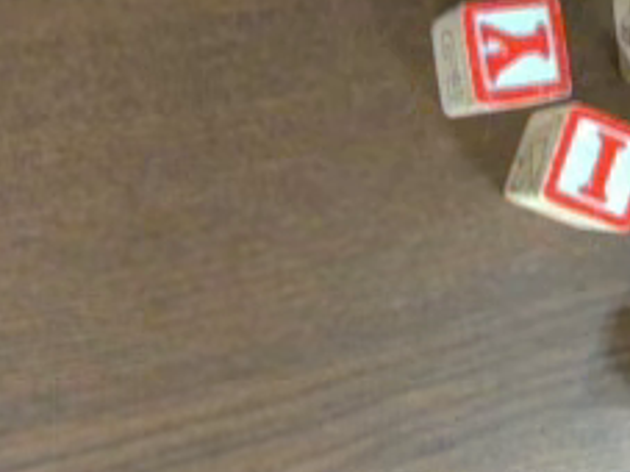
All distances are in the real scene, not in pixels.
Going straight from the point at column 564, row 251 to the point at column 470, row 70 covers 7.4 cm.
The vector from the point at column 109, row 142 to the point at column 40, row 356 has a length of 6.7 cm.
Along the camera's viewing axis, the point at column 109, row 142 is 27.1 cm out.
The point at column 90, row 445 has a depth from the camera of 27.4 cm.
